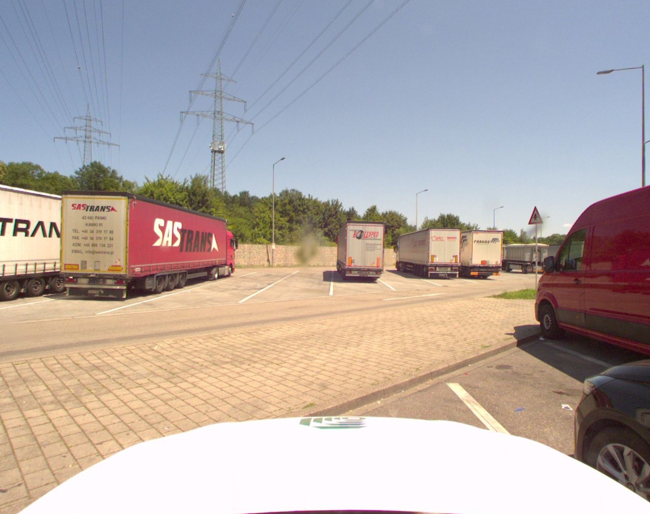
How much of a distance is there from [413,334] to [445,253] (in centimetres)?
2527

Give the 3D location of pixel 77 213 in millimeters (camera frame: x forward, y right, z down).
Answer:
(15134, -9138, -1581)

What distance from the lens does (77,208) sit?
15149mm

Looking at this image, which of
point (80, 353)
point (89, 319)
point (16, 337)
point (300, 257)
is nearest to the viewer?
point (80, 353)

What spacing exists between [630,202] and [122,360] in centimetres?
747

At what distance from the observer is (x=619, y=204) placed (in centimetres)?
597

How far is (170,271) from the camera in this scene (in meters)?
18.9

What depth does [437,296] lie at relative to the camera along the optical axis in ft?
57.5

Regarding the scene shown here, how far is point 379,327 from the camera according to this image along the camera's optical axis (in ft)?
27.8

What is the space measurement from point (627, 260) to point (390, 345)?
3.62 metres

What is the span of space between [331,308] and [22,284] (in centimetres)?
1183

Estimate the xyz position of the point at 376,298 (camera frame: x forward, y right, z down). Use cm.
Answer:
(1668, 210, 169)

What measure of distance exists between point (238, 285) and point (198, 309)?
31.2 feet

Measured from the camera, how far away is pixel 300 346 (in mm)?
6720

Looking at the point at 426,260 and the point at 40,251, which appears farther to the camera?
the point at 426,260

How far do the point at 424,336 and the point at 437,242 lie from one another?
25.4 meters

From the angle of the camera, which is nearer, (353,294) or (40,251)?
(40,251)

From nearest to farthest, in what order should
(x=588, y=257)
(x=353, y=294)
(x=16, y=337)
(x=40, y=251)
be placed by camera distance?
1. (x=588, y=257)
2. (x=16, y=337)
3. (x=40, y=251)
4. (x=353, y=294)

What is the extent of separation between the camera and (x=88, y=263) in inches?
594

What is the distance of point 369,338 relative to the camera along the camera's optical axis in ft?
24.2

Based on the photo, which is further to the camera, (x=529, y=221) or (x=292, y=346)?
(x=529, y=221)

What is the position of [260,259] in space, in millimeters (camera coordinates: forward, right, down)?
(47851, -7563, 294)

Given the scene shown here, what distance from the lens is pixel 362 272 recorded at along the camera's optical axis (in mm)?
27076
